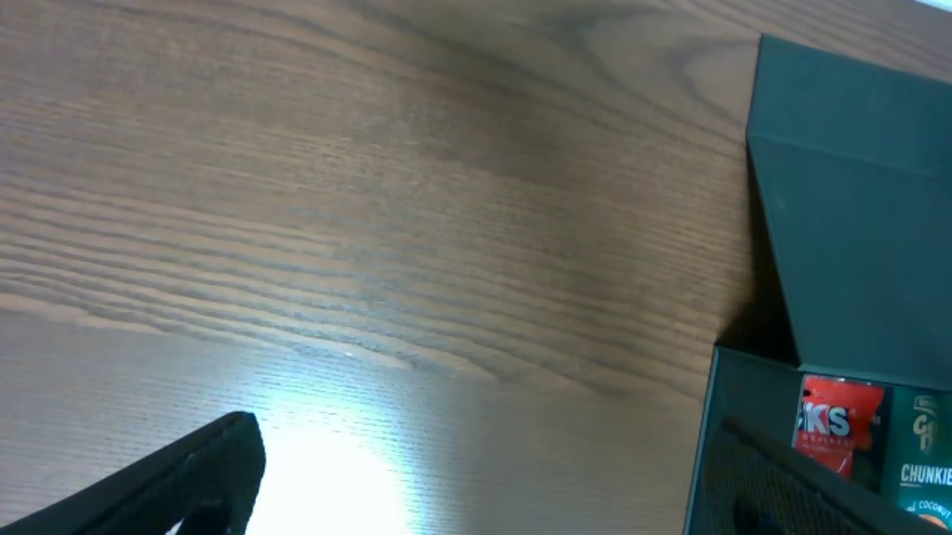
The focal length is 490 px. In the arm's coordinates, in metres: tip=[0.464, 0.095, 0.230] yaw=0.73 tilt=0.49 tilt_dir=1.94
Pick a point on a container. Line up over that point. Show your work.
Container: pixel (863, 193)
Where the gripper would land: (414, 317)
Gap right in the picture ≈ 0.340 m
Gap up in the picture ≈ 0.093 m
Picture right, in the arm's axes = (cos(yaw), sin(yaw)) = (cos(0.73), sin(0.73)) = (0.745, 0.667)
Picture up, in the arm's axes = (-sin(yaw), cos(yaw)) = (-0.667, 0.745)
Move = gap right × picture right + gap up × picture up = 0.340 × (0.745, 0.667) + 0.093 × (-0.667, 0.745) = (0.191, 0.296) m
Target = tip + move = (0.464, 0.095) + (0.191, 0.296) = (0.655, 0.391) m
Length of the move = √(0.191² + 0.296²) = 0.352 m
Lined up before the move (within 0.02 m)? 0.352 ≥ 0.02, so no
